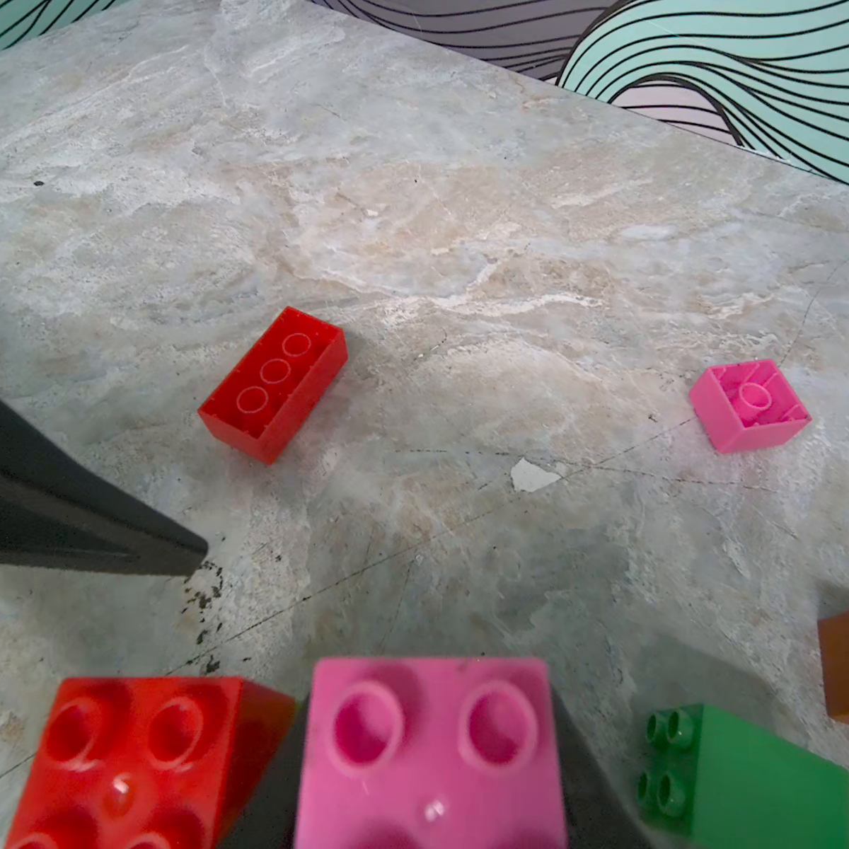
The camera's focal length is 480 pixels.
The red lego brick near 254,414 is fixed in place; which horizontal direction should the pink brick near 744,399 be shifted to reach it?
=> left
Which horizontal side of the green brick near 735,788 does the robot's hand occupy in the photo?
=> left
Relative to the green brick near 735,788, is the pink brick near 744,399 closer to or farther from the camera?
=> farther
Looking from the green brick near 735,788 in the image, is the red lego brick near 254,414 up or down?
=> up
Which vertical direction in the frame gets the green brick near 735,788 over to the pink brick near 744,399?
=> up
